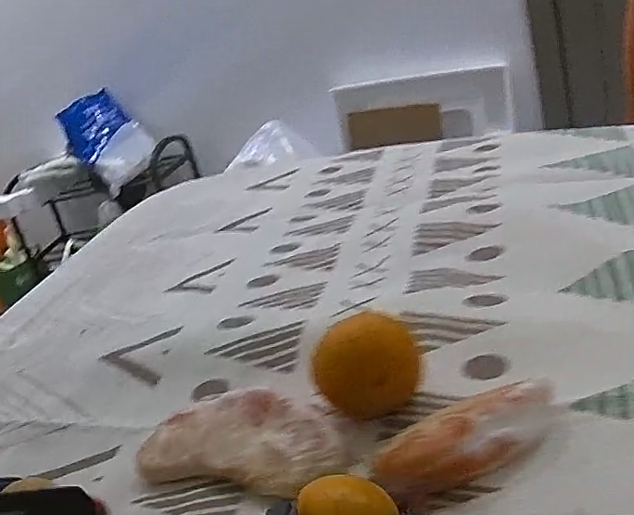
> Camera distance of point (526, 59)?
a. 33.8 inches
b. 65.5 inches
b. 65.5 inches
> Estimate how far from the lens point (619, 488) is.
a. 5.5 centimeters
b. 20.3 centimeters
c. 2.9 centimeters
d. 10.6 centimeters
b. 20.3 centimeters
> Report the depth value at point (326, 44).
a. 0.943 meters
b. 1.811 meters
b. 1.811 meters
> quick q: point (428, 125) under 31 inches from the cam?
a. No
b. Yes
a. No
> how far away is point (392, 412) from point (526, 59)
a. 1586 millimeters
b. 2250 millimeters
a. 1586 millimeters
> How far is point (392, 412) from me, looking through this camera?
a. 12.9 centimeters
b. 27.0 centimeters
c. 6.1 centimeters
b. 27.0 centimeters
